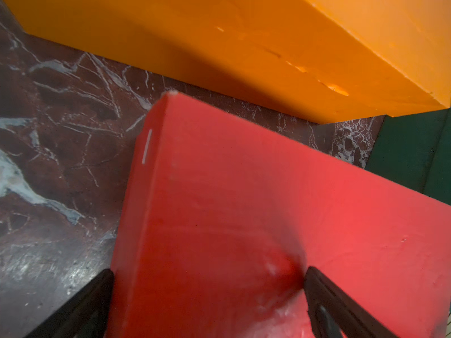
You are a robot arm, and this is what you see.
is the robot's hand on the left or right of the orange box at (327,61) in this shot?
Left
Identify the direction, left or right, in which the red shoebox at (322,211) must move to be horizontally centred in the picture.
Left
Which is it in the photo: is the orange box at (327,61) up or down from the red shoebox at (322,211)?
Up
